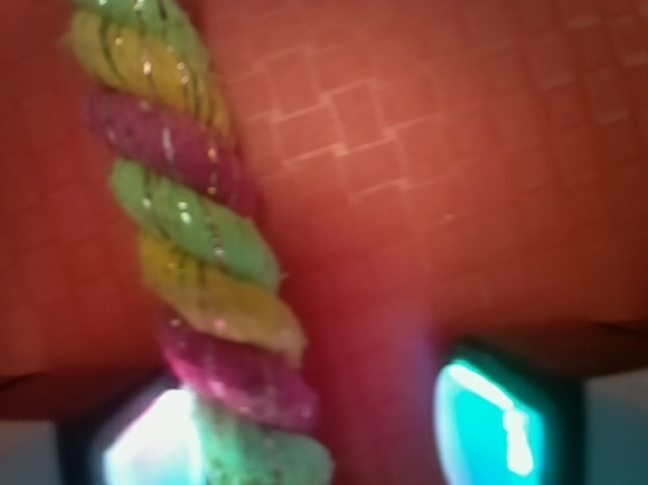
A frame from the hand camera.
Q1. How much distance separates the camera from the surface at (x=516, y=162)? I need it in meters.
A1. 0.070

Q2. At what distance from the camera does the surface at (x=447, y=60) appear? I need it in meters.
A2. 0.069

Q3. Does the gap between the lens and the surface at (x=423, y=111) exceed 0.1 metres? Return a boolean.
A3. false

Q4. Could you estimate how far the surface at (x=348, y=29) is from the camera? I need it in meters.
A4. 0.069

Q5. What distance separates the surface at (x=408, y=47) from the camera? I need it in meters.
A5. 0.069

